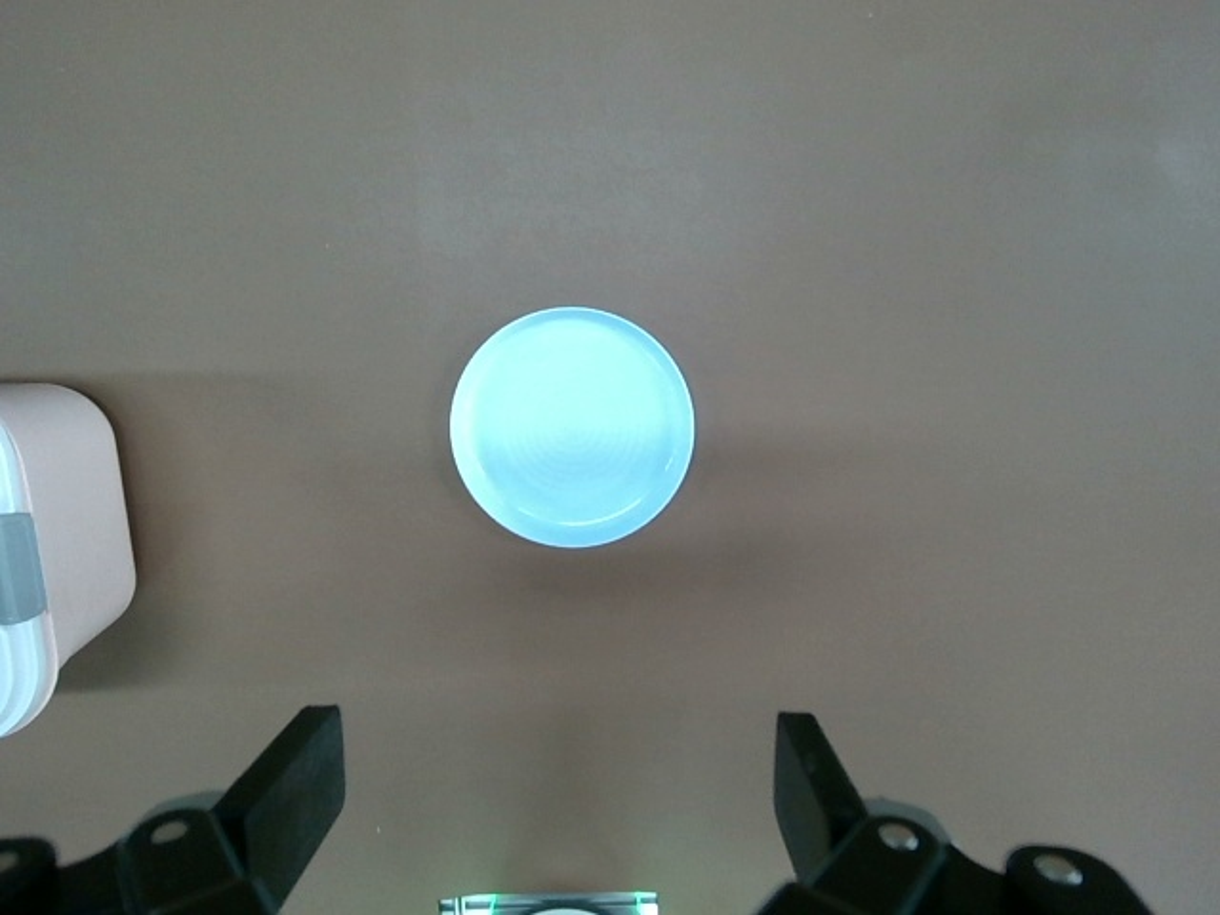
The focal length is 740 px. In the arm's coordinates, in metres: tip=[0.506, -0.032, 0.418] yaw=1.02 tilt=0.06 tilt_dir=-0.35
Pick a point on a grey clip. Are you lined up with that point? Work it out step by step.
Grey clip: at (20, 570)
Where the gripper would land: (588, 441)
Offset right in the image ≈ -0.333 m
Offset up in the image ≈ -0.051 m
Image right, in the arm's axes = (cos(yaw), sin(yaw)) = (cos(1.02), sin(1.02)) = (0.523, 0.852)
Image up, in the arm's axes = (-sin(yaw), cos(yaw)) = (-0.852, 0.523)
Move = offset right · image right + offset up · image up = -0.333 · (0.523, 0.852) + (-0.051) · (-0.852, 0.523) = (-0.131, -0.310) m
New position = tip + move = (0.506, -0.032) + (-0.131, -0.310) = (0.375, -0.342) m
Length of the move = √((-0.131)² + (-0.310)²) = 0.337 m
Lined up (within 0.02 m)? 0.337 ≥ 0.02, so no
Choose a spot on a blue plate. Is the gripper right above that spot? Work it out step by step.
Blue plate: at (570, 427)
Where the gripper would land: (588, 441)
Offset right in the image ≈ -0.013 m
Offset up in the image ≈ 0.010 m
Image right, in the arm's axes = (cos(yaw), sin(yaw)) = (cos(1.02), sin(1.02)) = (0.523, 0.852)
Image up, in the arm's axes = (-sin(yaw), cos(yaw)) = (-0.852, 0.523)
Move = offset right · image right + offset up · image up = -0.013 · (0.523, 0.852) + 0.010 · (-0.852, 0.523) = (-0.015, -0.006) m
New position = tip + move = (0.506, -0.032) + (-0.015, -0.006) = (0.491, -0.038) m
Length of the move = √((-0.015)² + (-0.006)²) = 0.016 m
Lined up (within 0.02 m)? 0.016 < 0.02, so yes
